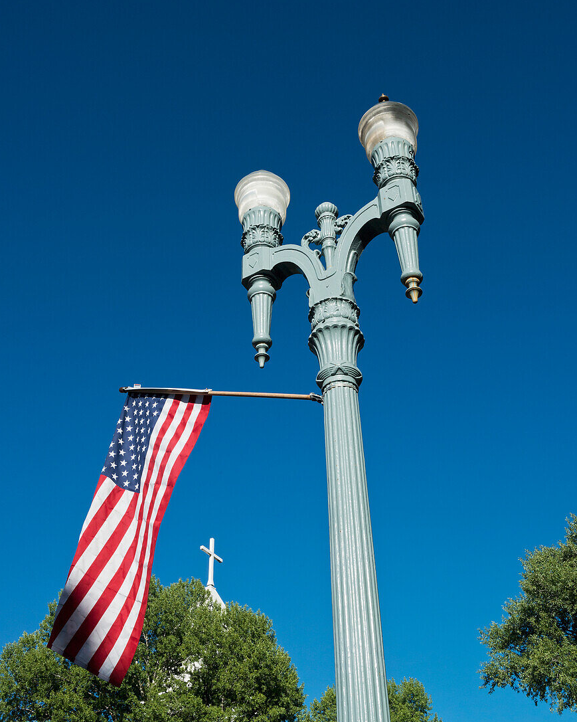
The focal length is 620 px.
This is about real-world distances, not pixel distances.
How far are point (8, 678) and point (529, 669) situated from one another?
16.9 metres

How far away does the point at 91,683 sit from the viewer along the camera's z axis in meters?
19.6

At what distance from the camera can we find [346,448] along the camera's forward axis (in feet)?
16.1

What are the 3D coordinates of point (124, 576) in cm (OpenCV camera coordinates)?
(-155, 204, 584)

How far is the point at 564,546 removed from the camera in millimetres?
22010

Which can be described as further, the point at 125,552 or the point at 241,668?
the point at 241,668

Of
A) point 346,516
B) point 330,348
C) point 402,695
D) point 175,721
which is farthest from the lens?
point 402,695

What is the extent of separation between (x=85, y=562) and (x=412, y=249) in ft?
13.8

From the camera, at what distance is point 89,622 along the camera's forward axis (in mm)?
5602

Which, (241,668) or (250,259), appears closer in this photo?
(250,259)

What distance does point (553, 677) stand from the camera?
19.6 m

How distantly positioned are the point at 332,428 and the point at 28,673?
1960 cm

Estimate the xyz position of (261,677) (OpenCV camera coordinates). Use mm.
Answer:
(-883, 10277, 20036)

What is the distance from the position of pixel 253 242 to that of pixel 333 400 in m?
2.20

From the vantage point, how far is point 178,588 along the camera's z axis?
23318 millimetres

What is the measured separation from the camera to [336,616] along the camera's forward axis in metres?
4.23

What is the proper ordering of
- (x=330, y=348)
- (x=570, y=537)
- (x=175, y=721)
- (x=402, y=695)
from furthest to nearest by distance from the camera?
(x=402, y=695), (x=570, y=537), (x=175, y=721), (x=330, y=348)

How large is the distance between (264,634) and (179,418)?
17.7 meters

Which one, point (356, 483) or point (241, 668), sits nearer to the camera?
point (356, 483)

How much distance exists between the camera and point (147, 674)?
19.9 m

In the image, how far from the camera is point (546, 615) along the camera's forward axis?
20707 mm

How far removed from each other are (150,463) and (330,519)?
2.40 metres

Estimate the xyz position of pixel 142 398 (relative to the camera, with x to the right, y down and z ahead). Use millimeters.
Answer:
(-1586, 410, 6708)
